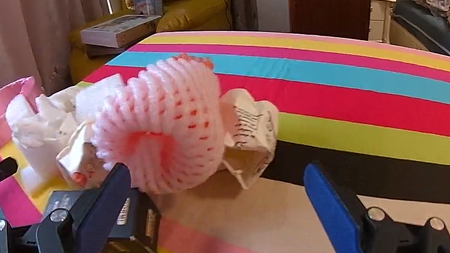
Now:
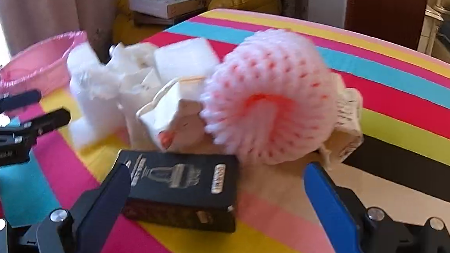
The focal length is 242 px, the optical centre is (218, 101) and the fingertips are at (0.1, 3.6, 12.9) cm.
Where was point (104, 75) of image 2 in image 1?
[31, 125]
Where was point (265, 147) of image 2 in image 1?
[160, 179]
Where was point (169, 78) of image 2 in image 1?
[80, 122]
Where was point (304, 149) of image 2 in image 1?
[200, 176]
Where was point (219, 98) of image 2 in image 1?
[105, 140]
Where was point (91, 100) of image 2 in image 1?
[26, 149]
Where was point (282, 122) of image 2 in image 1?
[171, 154]
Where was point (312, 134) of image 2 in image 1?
[200, 162]
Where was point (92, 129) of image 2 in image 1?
[38, 173]
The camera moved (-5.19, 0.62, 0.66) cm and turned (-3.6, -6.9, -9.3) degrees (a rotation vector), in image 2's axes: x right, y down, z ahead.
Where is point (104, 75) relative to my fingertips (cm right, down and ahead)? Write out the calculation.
Same point in image 1: (31, 125)
Lens distortion: too large to triangulate
Depth ≈ 17.5 cm
Right of the camera ≈ -8.9 cm
Down from the camera ≈ -2.1 cm
From the fingertips = (right, down, depth) - fingertips = (-8.9, -2.1, 17.5) - (0.1, 3.6, 12.9) = (-9.0, -5.7, 4.6) cm
Between the fingers? no
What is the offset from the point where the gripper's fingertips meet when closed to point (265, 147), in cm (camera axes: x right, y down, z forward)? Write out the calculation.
Same point in image 1: (160, 179)
Lens distortion: too large to triangulate
Depth ≈ 13.7 cm
Right of the camera ≈ 2.8 cm
Down from the camera ≈ 2.7 cm
From the fingertips = (right, down, depth) - fingertips = (2.8, 2.7, 13.7) - (0.1, 3.6, 12.9) = (2.7, -0.9, 0.8) cm
Between the fingers? maybe
